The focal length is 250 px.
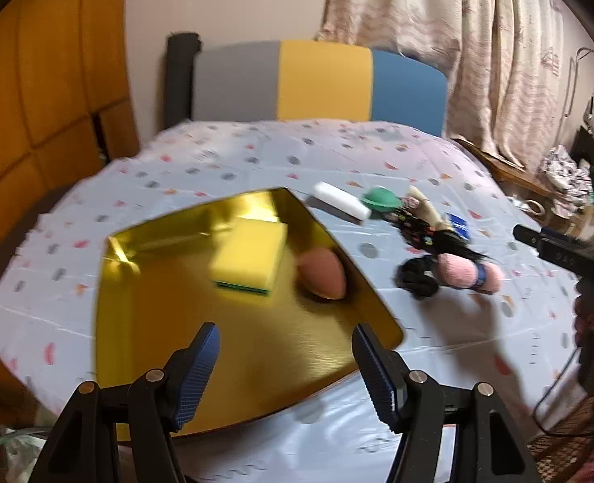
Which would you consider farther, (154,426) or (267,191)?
(267,191)

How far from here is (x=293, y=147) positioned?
63.8cm

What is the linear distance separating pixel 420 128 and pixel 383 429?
112.0cm

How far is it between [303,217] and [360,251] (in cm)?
9.5

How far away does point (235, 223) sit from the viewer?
1.061 ft

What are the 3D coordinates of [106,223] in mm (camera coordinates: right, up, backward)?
(-363, 42, -376)

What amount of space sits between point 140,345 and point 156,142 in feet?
2.555

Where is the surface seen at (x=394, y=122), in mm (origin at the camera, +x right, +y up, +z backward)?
(422, 515, -928)

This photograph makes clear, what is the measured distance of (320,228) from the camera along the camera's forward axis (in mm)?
301

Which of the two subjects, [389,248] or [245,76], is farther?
[245,76]

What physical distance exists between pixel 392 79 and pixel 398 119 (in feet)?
0.593

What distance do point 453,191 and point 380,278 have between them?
15.87 inches

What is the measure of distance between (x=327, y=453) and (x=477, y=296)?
1.018 feet

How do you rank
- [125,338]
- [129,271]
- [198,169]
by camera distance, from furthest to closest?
[198,169], [129,271], [125,338]

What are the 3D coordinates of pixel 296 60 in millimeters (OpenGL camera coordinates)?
(8, 738, -825)

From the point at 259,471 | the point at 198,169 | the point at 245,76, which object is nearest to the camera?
the point at 259,471

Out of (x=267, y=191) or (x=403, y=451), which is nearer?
(x=403, y=451)

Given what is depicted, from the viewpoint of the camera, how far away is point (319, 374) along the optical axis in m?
0.215

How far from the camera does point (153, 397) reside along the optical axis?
0.187 ft

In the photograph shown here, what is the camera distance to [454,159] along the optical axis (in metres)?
0.632

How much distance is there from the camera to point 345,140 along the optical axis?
2.528ft

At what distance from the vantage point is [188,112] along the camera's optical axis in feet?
3.217

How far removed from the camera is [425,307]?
0.285 metres
